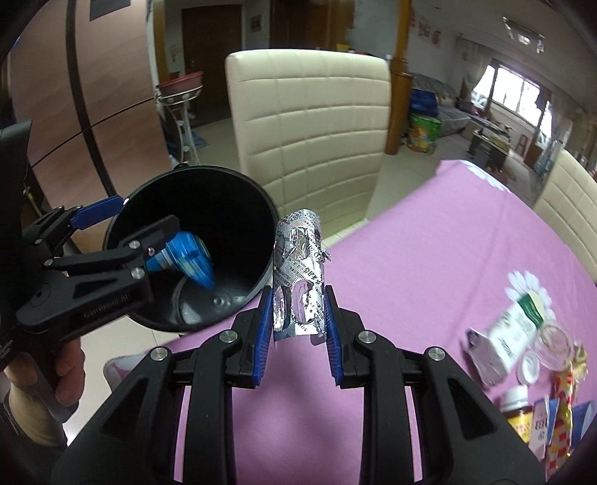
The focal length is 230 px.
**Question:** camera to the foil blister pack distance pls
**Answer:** 11.0 cm.

